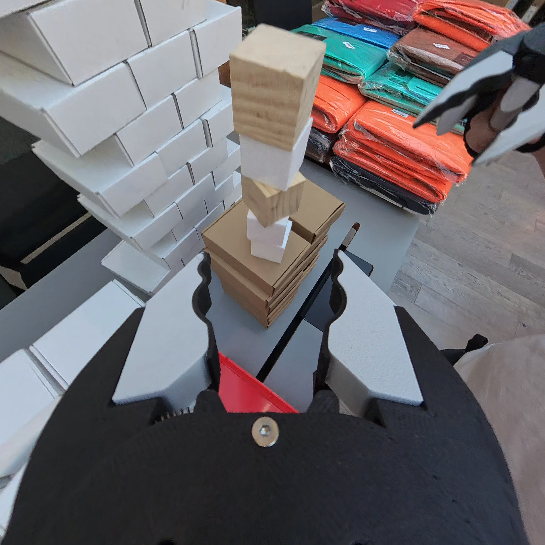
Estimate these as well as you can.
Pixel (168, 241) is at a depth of 52.5 centimetres.
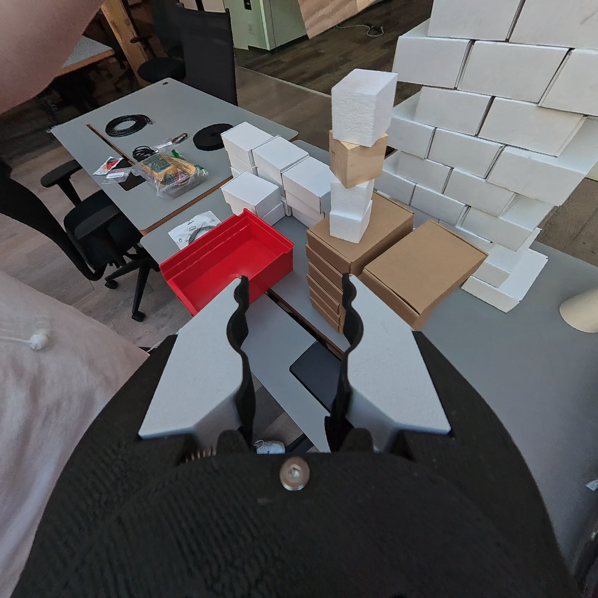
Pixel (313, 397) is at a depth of 52.9 centimetres.
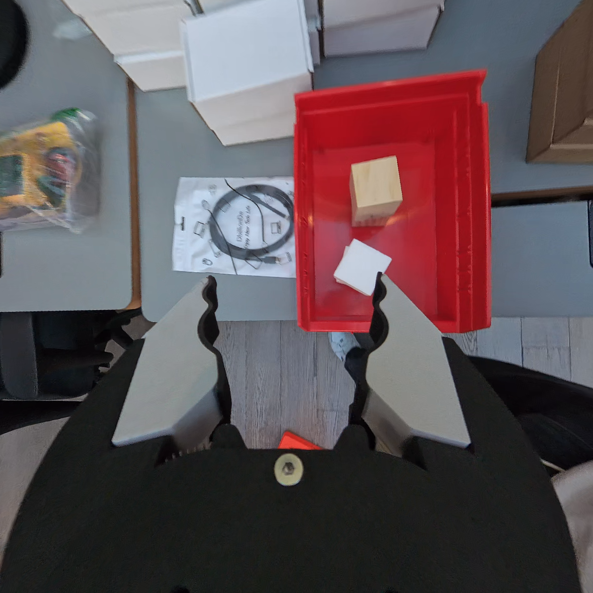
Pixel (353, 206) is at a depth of 32.7 centimetres.
